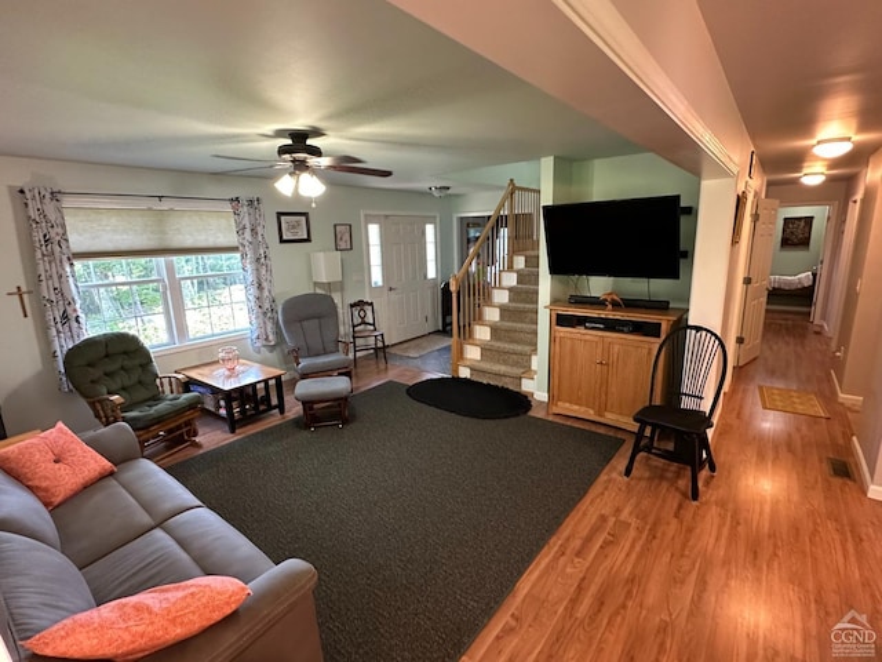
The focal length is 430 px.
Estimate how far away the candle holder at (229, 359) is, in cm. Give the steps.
Opposite edges: (229, 346), (229, 373)
Actual size: about 26.2 cm
Apparent size = 373 - 346 = 27 px
Depth = focal length * actual size / apparent size = 430 * 26.2 / 27 = 417.3 cm
